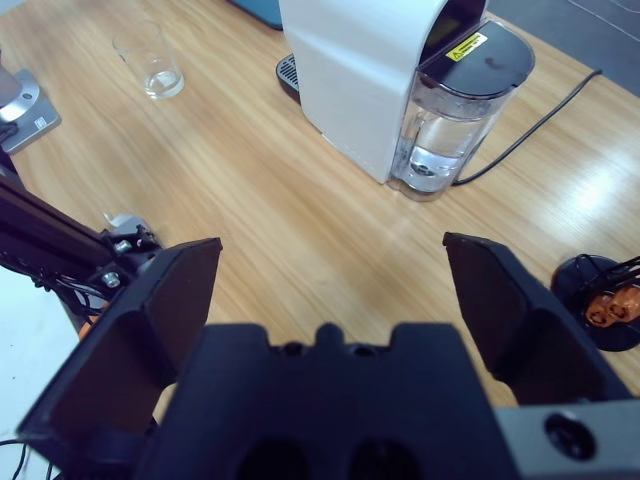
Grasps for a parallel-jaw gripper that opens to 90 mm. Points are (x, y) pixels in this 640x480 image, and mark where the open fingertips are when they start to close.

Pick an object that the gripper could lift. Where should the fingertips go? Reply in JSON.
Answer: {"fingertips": [[121, 68], [175, 44]]}

